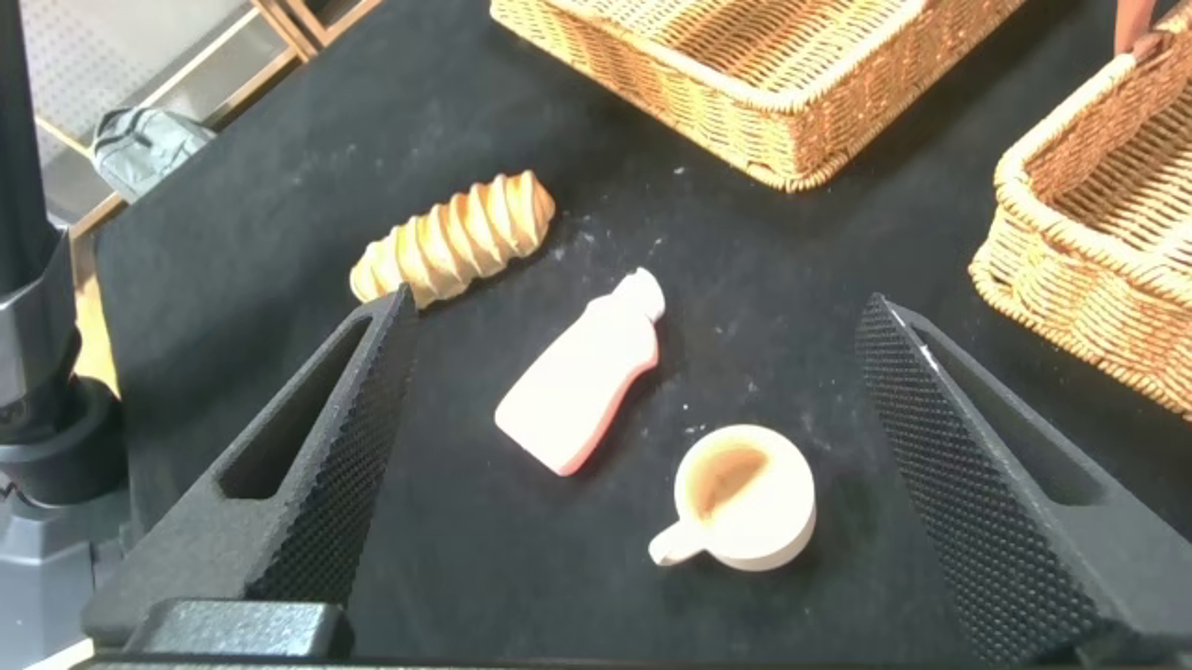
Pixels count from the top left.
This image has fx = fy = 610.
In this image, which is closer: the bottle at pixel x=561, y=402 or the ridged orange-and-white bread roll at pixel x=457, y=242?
the bottle
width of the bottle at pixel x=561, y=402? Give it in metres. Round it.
around 0.05 m
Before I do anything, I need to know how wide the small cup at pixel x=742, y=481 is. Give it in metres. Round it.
around 0.06 m
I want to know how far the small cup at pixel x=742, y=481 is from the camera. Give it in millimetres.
around 283 mm
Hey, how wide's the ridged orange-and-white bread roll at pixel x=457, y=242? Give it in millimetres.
around 56 mm
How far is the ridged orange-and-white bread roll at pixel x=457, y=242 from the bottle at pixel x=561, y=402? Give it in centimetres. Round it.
around 14 cm
